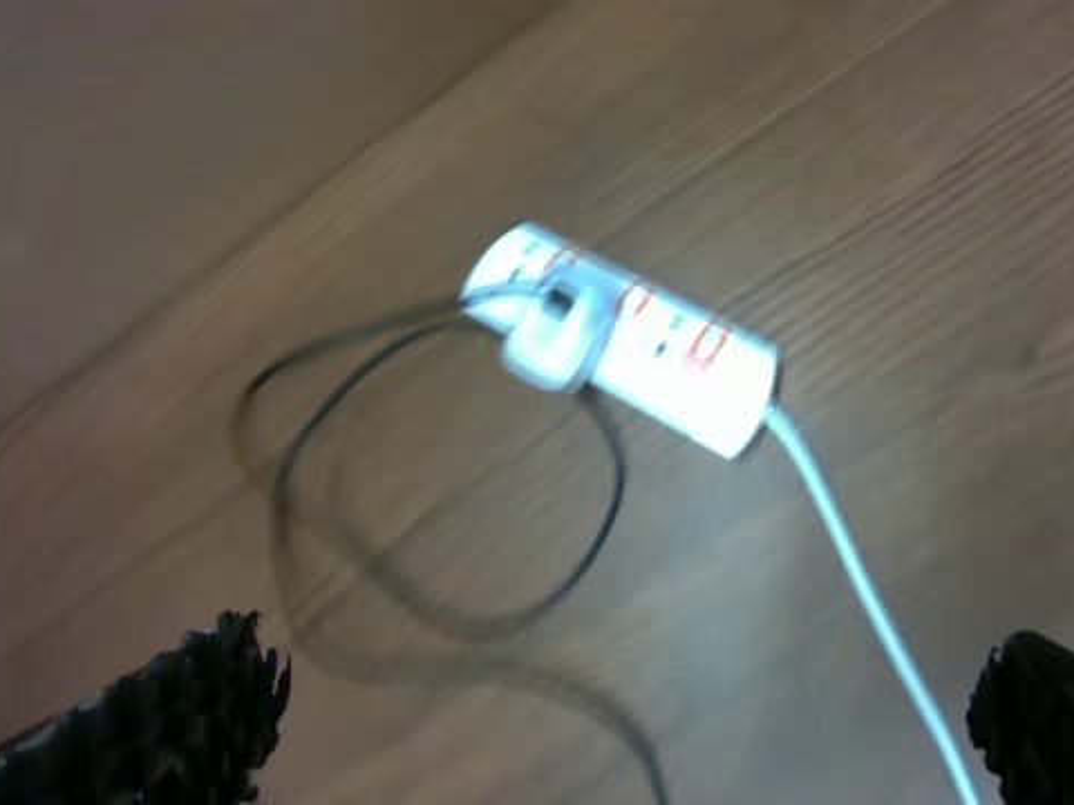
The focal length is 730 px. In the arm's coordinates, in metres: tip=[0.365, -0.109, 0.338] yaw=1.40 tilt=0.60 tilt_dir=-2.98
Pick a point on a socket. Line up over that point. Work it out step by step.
Socket: pixel (649, 347)
Where the gripper would land: (777, 538)
Error right in the picture ≈ -0.072 m
Error up in the picture ≈ 0.111 m
Picture right, in the arm's axes = (cos(yaw), sin(yaw)) = (cos(1.40), sin(1.40)) = (0.170, 0.985)
Picture up, in the arm's axes = (-sin(yaw), cos(yaw)) = (-0.985, 0.170)
Move = error right * picture right + error up * picture up = -0.072 * (0.170, 0.985) + 0.111 * (-0.985, 0.170) = (-0.122, -0.052) m
New position = tip + move = (0.365, -0.109) + (-0.122, -0.052) = (0.243, -0.161) m
Distance to move = sqrt((-0.122)^2 + (-0.052)^2) = 0.133 m
Lined up before moving (within 0.02 m)? 0.133 >= 0.02, so no
